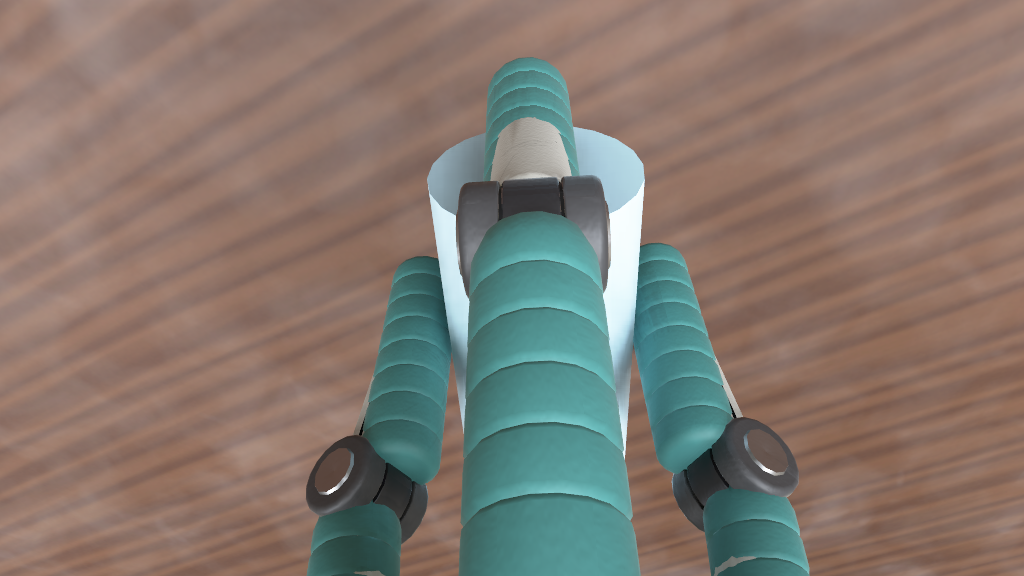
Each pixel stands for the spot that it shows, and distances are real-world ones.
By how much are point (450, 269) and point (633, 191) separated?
0.032m

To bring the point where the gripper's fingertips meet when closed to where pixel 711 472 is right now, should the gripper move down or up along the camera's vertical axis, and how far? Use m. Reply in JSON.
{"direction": "down", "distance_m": 0.035}

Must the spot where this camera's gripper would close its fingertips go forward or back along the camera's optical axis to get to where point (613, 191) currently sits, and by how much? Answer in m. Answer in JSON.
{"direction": "back", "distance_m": 0.022}

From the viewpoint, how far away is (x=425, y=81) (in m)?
0.249

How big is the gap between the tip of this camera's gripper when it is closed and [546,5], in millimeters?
132

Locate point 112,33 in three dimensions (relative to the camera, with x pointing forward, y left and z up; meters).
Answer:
(0.241, 0.136, 0.087)

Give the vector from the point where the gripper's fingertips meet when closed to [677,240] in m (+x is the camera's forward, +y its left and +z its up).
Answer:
(0.154, -0.063, 0.014)

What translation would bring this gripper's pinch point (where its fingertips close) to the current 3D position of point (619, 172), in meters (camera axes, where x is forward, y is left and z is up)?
(-0.017, -0.013, 0.013)

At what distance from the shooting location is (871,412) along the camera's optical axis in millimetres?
345

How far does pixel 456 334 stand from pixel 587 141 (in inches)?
1.64

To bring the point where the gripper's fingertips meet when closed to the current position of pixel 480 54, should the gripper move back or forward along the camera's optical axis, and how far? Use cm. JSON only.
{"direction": "forward", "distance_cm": 11.0}

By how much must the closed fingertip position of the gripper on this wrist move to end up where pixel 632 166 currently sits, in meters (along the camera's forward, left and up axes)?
(-0.016, -0.015, 0.014)

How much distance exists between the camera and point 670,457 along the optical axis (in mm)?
115

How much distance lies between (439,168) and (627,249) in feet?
0.113

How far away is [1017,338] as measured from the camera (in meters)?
0.314

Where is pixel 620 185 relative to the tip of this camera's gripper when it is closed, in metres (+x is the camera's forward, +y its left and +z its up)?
(-0.020, -0.013, 0.011)

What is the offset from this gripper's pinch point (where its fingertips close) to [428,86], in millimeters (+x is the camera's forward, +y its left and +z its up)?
(117, 34, 66)

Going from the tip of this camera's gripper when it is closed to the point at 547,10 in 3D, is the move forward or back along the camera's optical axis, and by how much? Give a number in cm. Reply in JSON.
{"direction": "forward", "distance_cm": 10.0}

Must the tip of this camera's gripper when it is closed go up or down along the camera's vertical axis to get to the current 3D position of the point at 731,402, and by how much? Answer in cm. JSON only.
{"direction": "down", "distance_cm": 2.5}

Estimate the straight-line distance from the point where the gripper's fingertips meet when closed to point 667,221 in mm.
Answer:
161
